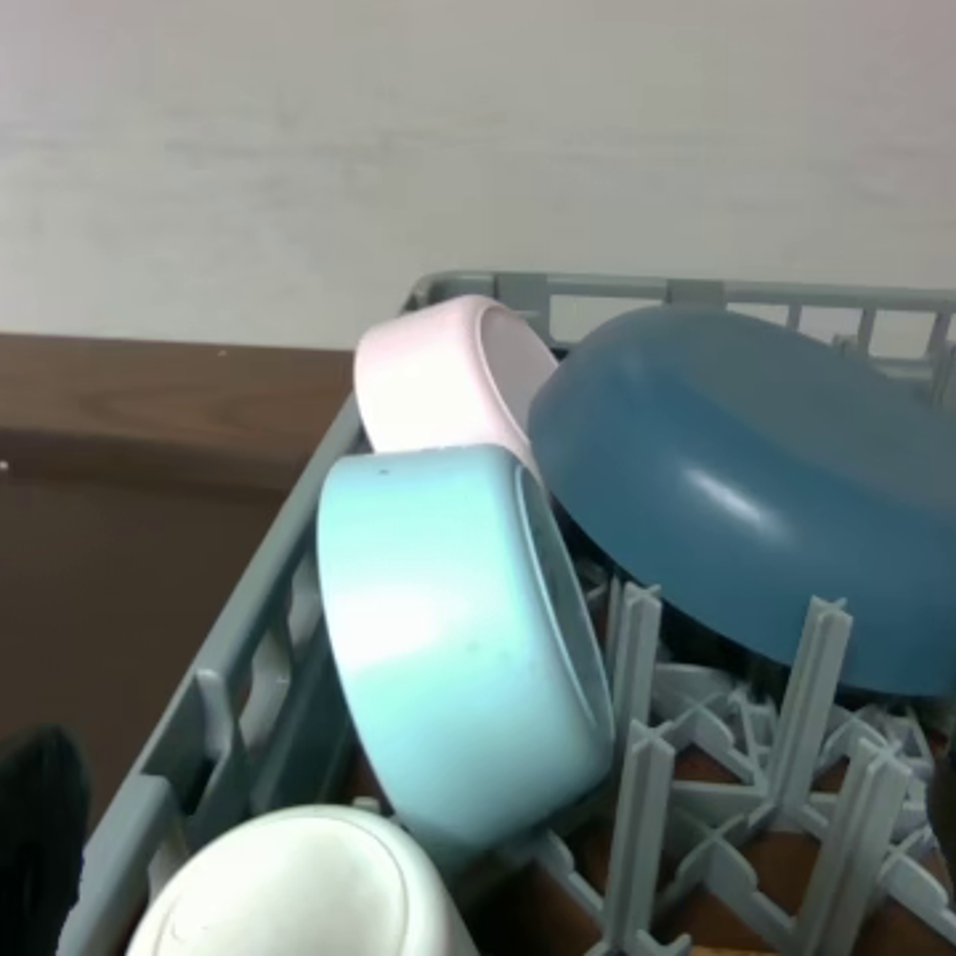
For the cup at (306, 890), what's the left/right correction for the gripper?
left: 3.5 centimeters
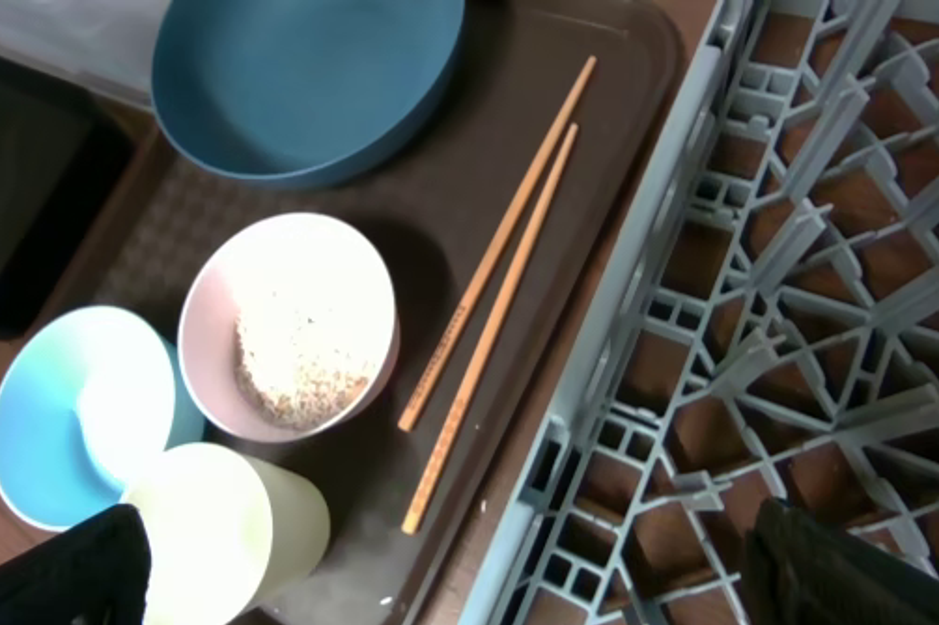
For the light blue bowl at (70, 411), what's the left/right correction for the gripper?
left: 22.6 centimeters
